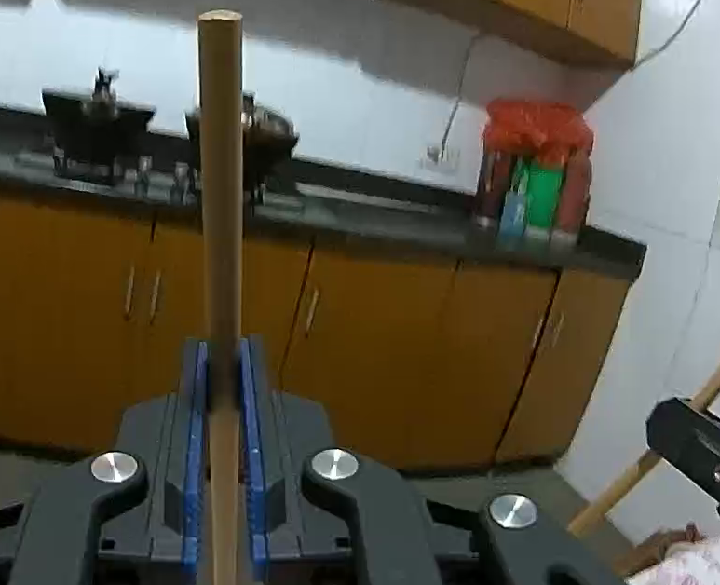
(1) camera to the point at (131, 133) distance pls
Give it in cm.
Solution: roughly 134.5 centimetres
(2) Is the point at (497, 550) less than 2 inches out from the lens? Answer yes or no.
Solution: no
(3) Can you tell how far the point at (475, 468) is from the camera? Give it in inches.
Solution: roughly 75.0 inches
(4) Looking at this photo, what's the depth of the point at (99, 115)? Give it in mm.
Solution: roughly 1220 millimetres
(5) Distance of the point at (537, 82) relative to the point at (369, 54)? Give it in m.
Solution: roughly 0.758 metres
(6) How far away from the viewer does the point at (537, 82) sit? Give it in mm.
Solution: roughly 2147 millimetres
